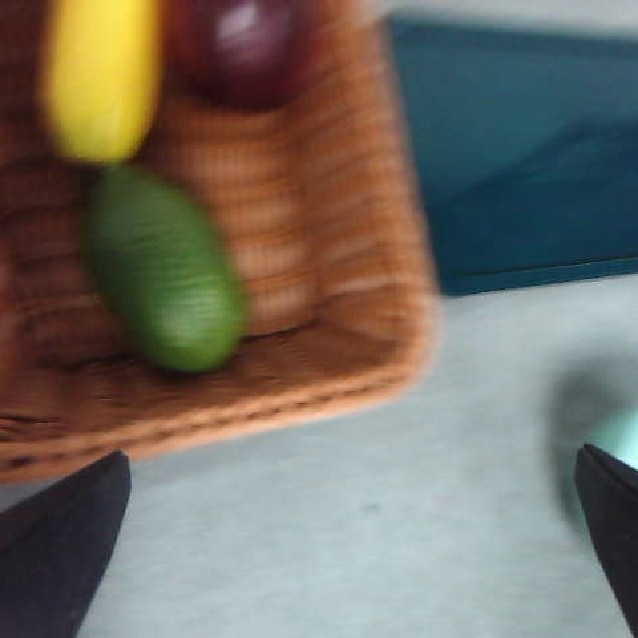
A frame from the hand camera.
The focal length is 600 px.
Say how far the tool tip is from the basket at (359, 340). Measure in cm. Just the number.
15.8
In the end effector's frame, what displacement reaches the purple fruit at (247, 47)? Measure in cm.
4.4 to the left; 8.8 up; 16.1 forward
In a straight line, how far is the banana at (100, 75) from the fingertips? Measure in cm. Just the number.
20.1
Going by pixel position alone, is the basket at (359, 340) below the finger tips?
no
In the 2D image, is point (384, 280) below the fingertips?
no
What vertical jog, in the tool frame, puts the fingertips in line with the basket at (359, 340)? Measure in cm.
3.6 down
